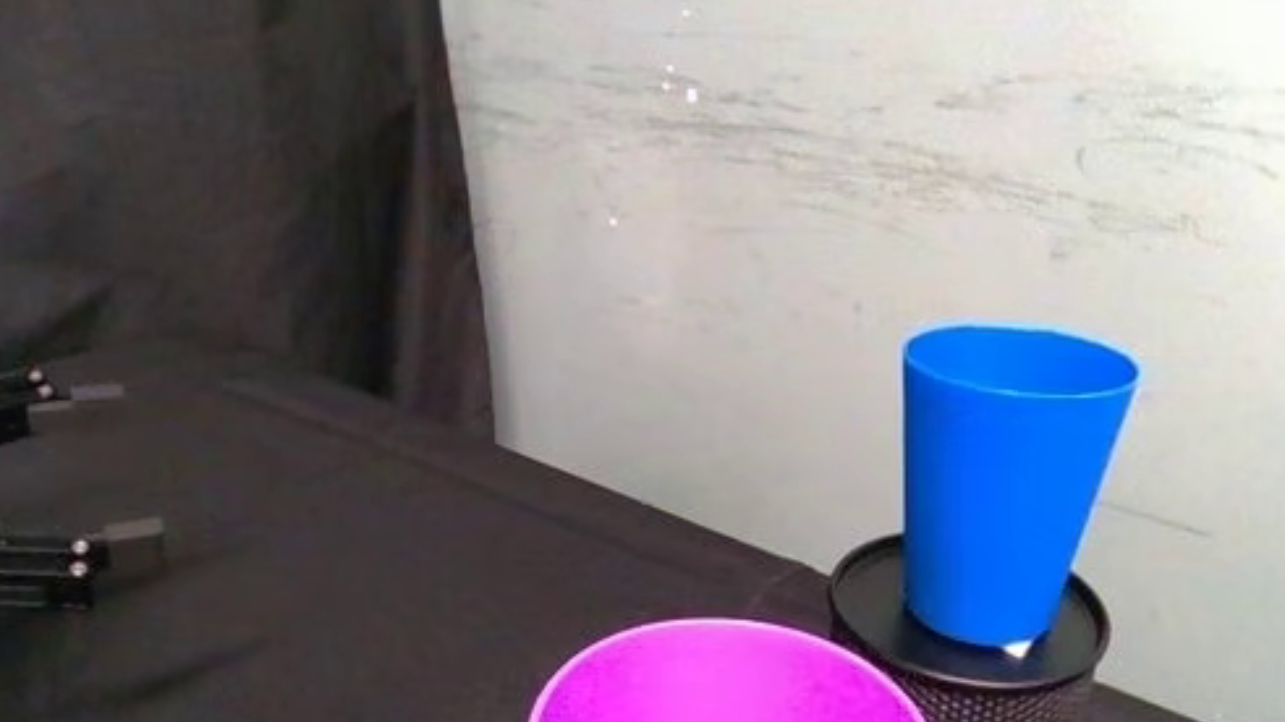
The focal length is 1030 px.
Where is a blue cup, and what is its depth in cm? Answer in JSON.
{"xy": [1011, 409], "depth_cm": 26.4}
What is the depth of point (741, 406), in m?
0.878
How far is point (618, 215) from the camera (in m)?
0.899
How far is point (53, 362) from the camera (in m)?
0.780
